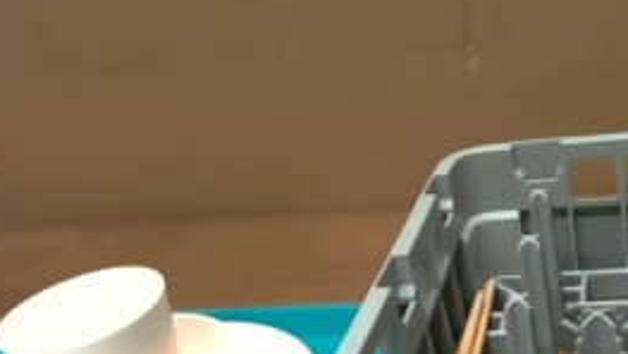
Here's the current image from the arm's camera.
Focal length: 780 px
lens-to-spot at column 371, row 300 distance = 12.4 inches
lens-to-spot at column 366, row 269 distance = 22.6 inches
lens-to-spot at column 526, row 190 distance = 17.6 inches
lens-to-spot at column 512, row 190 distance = 17.7 inches
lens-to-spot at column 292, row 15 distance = 24.9 inches
